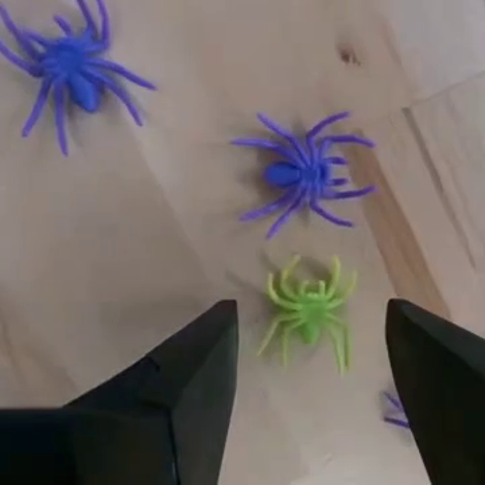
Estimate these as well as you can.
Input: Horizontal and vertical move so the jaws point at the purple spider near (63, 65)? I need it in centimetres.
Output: 5.8 to the left; 5.9 up
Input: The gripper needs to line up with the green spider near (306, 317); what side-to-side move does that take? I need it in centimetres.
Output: 0.3 to the left
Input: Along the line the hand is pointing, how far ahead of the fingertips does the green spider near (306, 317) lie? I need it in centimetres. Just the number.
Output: 0.8
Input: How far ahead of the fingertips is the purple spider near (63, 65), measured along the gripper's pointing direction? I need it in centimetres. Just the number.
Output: 0.8
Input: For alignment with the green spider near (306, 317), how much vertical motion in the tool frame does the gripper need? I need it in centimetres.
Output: 0.5 down
